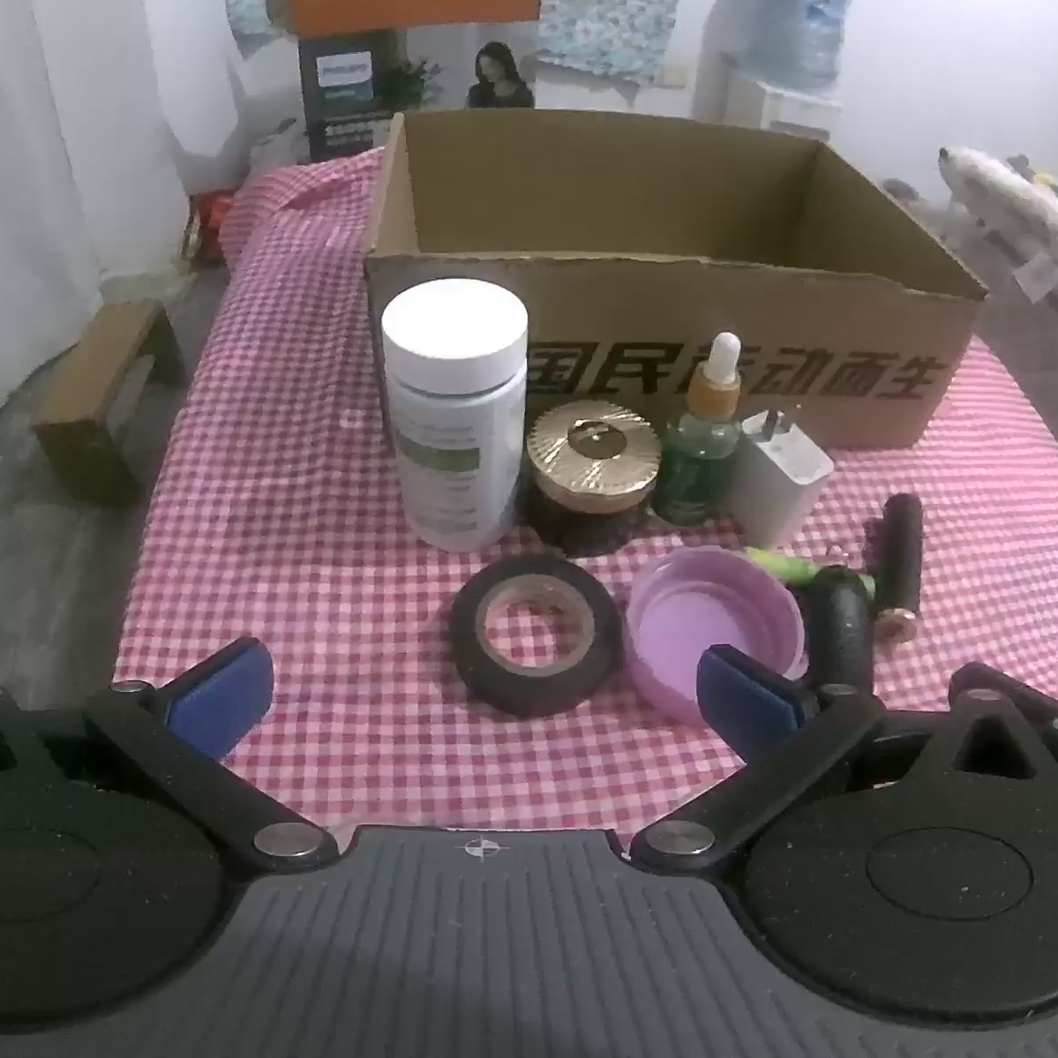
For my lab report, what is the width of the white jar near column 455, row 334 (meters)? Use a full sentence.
From the image, the width of the white jar near column 455, row 334 is estimated at 0.049 meters.
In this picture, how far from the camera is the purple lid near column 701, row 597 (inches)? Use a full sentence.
From where the picture was taken, the purple lid near column 701, row 597 is about 10.5 inches away.
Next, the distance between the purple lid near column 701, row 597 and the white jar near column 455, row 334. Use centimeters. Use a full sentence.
Going straight from the purple lid near column 701, row 597 to the white jar near column 455, row 334 covers 14.8 centimeters.
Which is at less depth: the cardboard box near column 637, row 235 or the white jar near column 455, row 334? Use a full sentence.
Between the cardboard box near column 637, row 235 and the white jar near column 455, row 334, the one closer to the camera is the white jar.
